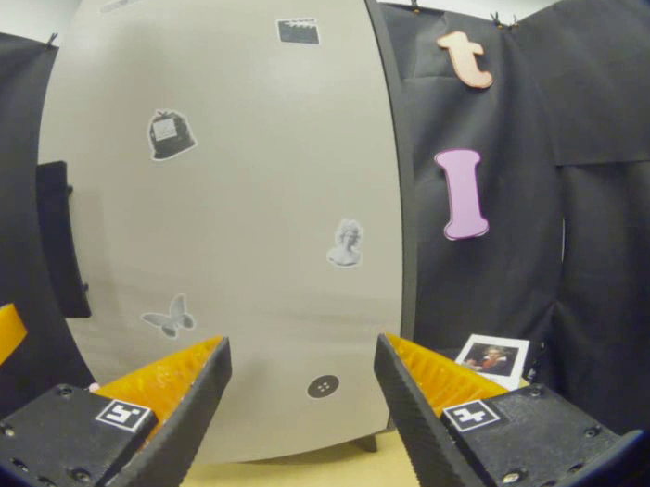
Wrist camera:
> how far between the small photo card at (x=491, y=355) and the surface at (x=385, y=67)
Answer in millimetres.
Around 607 millimetres
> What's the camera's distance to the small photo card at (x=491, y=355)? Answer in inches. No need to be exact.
Around 20 inches
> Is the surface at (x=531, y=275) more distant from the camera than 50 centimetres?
Yes
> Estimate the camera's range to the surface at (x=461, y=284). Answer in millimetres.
Around 721 millimetres
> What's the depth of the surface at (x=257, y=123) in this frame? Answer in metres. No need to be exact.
Around 0.22 metres
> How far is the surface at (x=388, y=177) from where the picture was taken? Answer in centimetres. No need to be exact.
Around 29 centimetres
